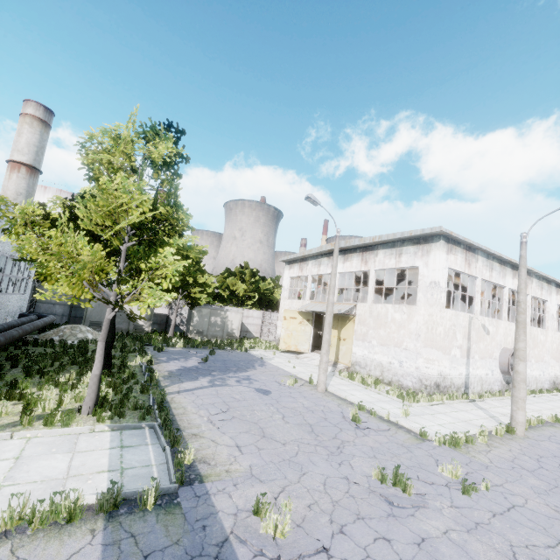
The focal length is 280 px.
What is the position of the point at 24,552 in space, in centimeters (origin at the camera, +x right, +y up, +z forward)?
(-366, -391, 402)

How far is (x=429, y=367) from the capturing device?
16500 mm

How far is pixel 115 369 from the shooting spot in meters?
13.9

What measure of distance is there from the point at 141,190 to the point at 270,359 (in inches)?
673

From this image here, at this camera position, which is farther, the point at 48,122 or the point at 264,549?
the point at 48,122

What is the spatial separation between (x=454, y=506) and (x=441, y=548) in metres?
1.71

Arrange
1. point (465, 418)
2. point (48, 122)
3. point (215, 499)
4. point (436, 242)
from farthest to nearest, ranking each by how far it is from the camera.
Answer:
point (48, 122)
point (436, 242)
point (465, 418)
point (215, 499)

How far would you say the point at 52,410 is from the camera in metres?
8.20

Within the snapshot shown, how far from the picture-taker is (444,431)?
1123 cm

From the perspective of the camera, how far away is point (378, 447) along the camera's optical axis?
8.98m

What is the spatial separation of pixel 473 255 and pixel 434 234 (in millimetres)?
3985

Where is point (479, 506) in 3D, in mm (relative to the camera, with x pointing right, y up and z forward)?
(4683, -5298, 6559)

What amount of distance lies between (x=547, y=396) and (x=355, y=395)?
18878mm

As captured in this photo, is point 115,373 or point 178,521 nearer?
point 178,521

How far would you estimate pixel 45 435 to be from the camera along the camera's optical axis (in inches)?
279

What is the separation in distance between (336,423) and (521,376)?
28.2ft

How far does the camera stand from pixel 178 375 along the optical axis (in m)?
14.3

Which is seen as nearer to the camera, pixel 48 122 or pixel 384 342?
pixel 384 342

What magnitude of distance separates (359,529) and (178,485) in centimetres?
370

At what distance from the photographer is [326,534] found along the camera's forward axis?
5031 millimetres

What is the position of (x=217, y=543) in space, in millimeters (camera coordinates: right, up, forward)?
(-1025, -4321, 4586)

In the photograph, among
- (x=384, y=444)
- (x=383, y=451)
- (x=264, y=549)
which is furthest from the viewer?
(x=384, y=444)

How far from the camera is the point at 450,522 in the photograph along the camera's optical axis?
584cm
